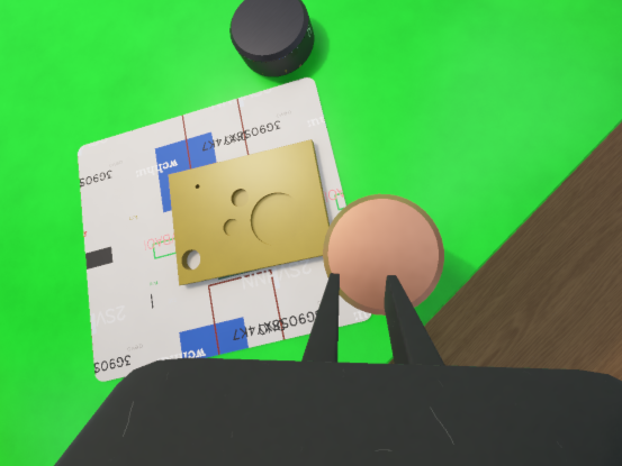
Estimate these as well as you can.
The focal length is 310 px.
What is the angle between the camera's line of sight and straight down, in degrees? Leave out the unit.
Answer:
14
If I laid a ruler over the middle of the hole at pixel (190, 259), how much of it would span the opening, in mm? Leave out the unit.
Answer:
20
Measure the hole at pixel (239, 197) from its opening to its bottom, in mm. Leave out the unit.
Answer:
5
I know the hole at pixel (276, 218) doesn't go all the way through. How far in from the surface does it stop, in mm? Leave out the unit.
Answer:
4
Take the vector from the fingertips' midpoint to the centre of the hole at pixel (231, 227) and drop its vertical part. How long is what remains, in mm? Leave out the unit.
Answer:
147
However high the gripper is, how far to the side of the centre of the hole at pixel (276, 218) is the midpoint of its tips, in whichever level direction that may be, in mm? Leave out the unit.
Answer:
108
